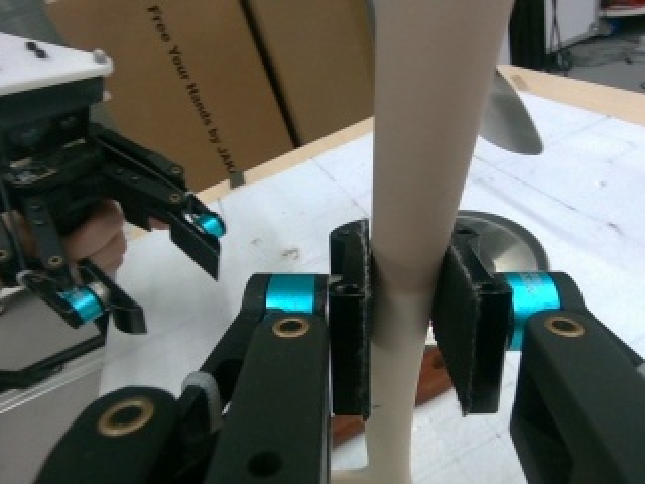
Q: How distant is point <7, 331> from point <242, 331> in millimetres?
A: 2054 mm
Q: Which is closer: point <281, 107>, point <549, 170>?
A: Point <549, 170>
Q: Please determine whether point <7, 331> is closer to the camera than point <242, 331>.
A: No
